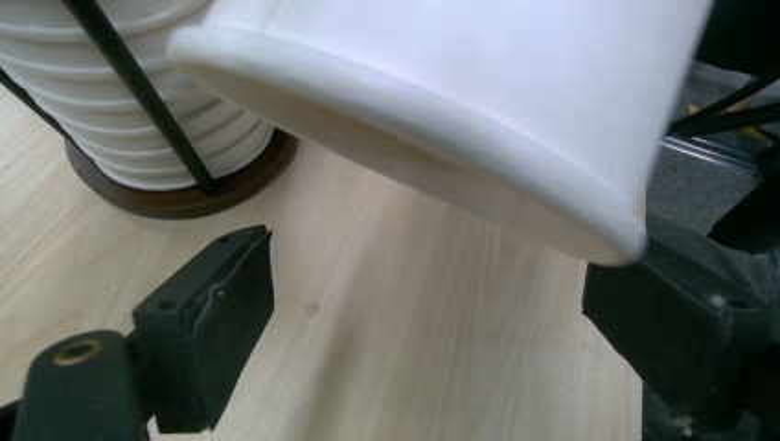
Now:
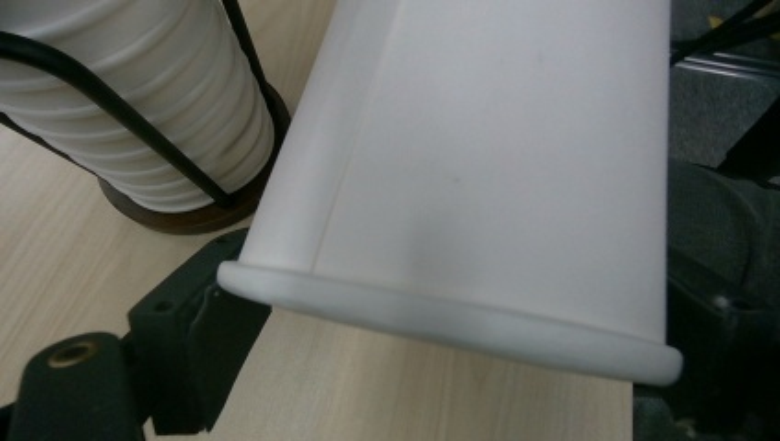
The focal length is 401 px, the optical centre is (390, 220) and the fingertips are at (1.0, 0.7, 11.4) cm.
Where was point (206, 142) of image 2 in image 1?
[200, 111]
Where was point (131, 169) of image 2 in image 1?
[103, 125]
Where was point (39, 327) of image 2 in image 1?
out of view
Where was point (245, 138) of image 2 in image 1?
[239, 122]
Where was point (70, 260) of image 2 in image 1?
[9, 228]
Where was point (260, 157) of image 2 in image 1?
[252, 147]
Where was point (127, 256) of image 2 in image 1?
[81, 233]
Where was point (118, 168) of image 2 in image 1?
[87, 121]
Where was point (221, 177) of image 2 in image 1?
[209, 157]
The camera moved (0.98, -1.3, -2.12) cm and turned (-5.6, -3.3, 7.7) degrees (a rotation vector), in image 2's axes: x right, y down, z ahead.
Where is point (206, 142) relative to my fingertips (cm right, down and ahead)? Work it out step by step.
Same point in image 1: (200, 111)
Lens distortion: small
Corrected for the turn = (200, 111) rotated by (5.6, 3.3, -7.7) degrees = (207, 97)
Shift in y = 97 - 142 = -45 px
Pixels from centre = 97 - 220 = -123 px
Depth = (focal length * move down - pixels from centre * move ahead) / shift = (401 * (-1.3) - (-123) * (-2.12)) / (-45) = (-521.3 - 260.76) / (-45) = -782.06 / (-45) = 17.4 cm
Right of the camera = (x - centre x) * depth / focal length = (206 - 390) * 17.4 / 401 = -8.0 cm
Down from the camera = (y - centre y) * depth / focal length = (142 - 220) * 17.4 / 401 = -3.4 cm
From the fingertips = (right, down, depth) - fingertips = (-8.0, -3.4, 17.4) - (1.0, 0.7, 11.4) = (-9.0, -4.1, 6.0) cm
Is that point where the fingertips would close? no
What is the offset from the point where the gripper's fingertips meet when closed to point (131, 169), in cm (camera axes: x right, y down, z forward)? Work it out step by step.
Same point in image 1: (103, 125)
Lens distortion: small
Corrected for the turn = (103, 125) rotated by (5.6, 3.3, -7.7) degrees = (118, 125)
Shift in y = 125 - 169 = -44 px
Pixels from centre = 125 - 220 = -95 px
Depth = (focal length * move down - pixels from centre * move ahead) / shift = (401 * (-1.3) - (-95) * (-2.12)) / (-44) = (-521.3 - 201.4) / (-44) = -722.7 / (-44) = 16.4 cm
Right of the camera = (x - centre x) * depth / focal length = (131 - 390) * 16.4 / 401 = -10.6 cm
Down from the camera = (y - centre y) * depth / focal length = (169 - 220) * 16.4 / 401 = -2.1 cm
From the fingertips = (right, down, depth) - fingertips = (-10.6, -2.1, 16.4) - (1.0, 0.7, 11.4) = (-11.6, -2.8, 5.0) cm
Is that point where the fingertips would close? no
